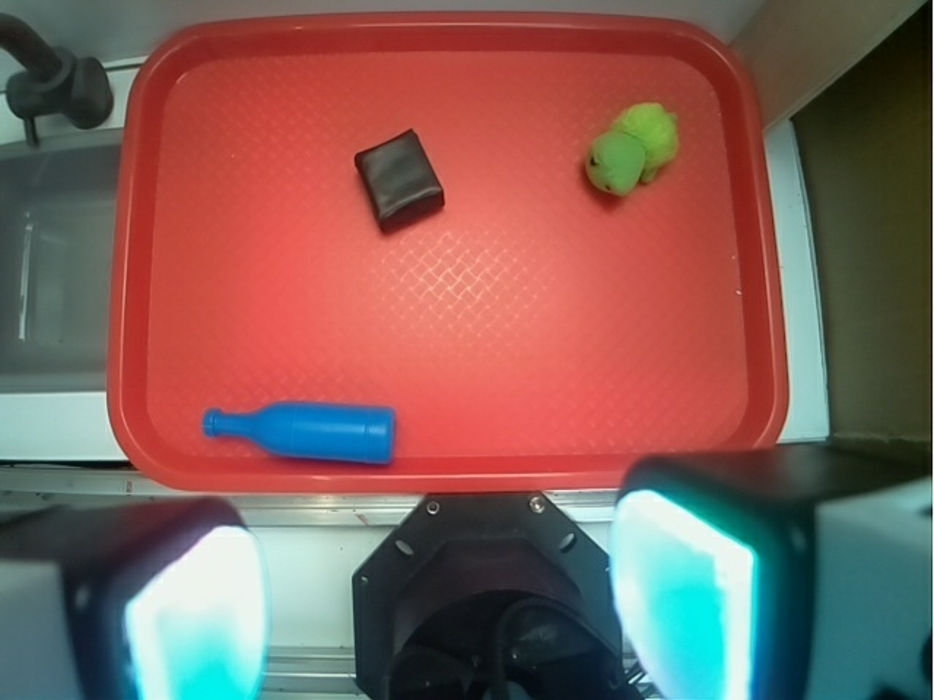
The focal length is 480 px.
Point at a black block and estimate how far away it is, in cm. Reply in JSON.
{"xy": [400, 178], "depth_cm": 28.3}
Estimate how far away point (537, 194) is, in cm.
30.9
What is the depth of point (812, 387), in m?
0.306
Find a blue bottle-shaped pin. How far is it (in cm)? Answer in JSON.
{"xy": [305, 433], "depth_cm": 27.0}
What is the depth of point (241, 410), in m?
0.293
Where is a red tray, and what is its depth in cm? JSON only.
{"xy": [440, 470], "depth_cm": 28.1}
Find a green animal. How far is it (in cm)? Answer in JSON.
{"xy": [631, 148], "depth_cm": 27.9}
